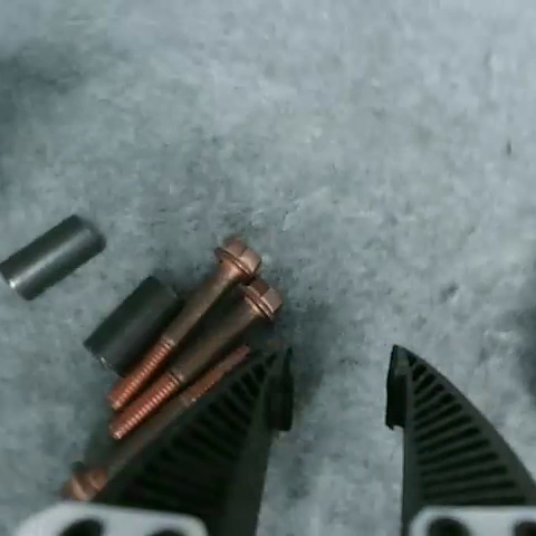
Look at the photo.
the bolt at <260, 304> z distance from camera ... 18.1 centimetres
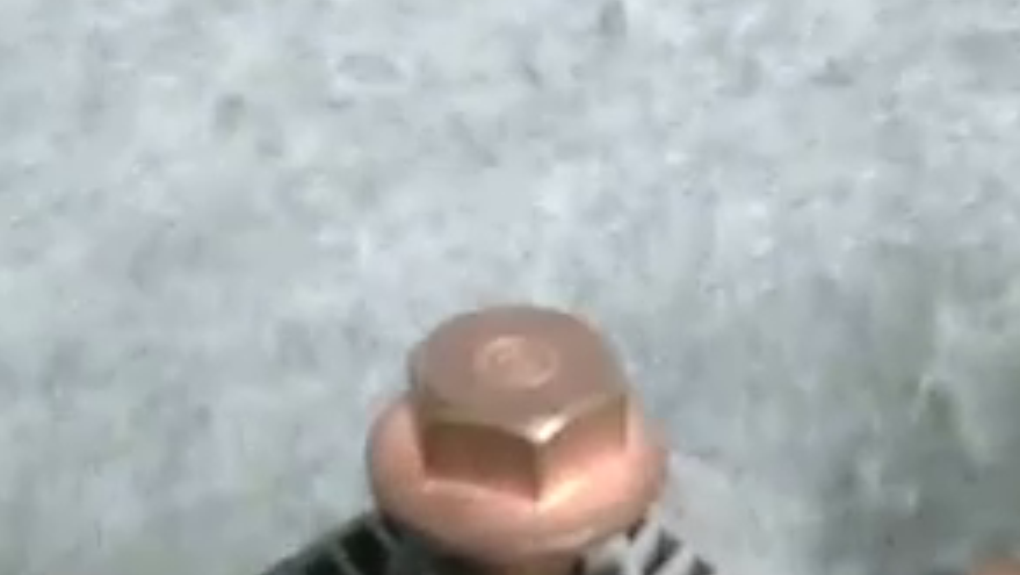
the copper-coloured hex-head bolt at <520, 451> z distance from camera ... 9.9 centimetres
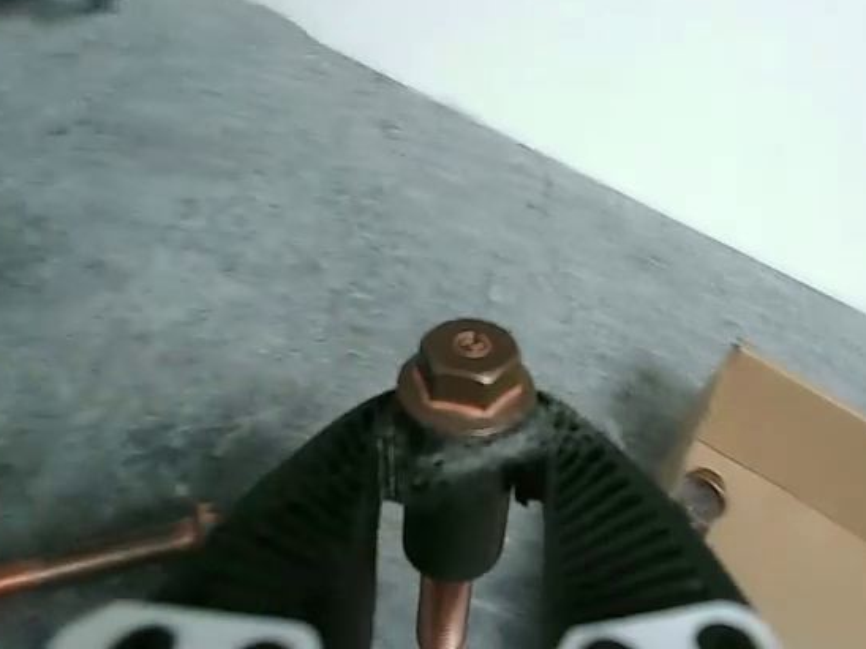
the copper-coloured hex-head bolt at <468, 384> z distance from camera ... 10.1 centimetres
